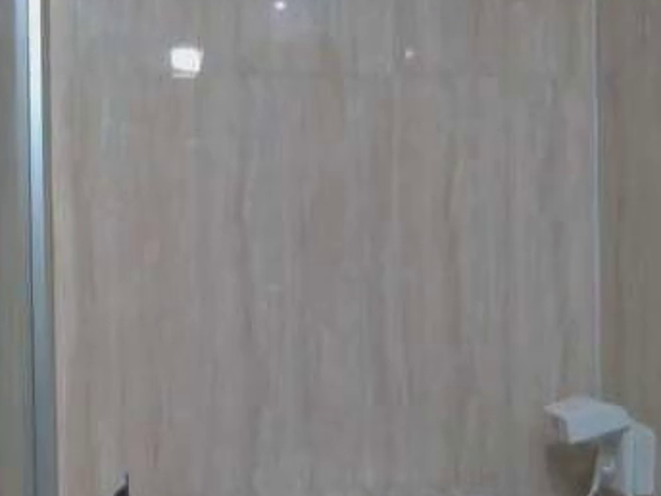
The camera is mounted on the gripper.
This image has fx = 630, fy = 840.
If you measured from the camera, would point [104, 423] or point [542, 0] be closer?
Point [104, 423].
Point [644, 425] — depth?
About 114.9 cm.
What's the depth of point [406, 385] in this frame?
About 119.1 cm.
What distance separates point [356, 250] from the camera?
About 119.8 cm.
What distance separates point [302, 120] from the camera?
About 120.0 cm.
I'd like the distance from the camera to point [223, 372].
About 111.4 cm.
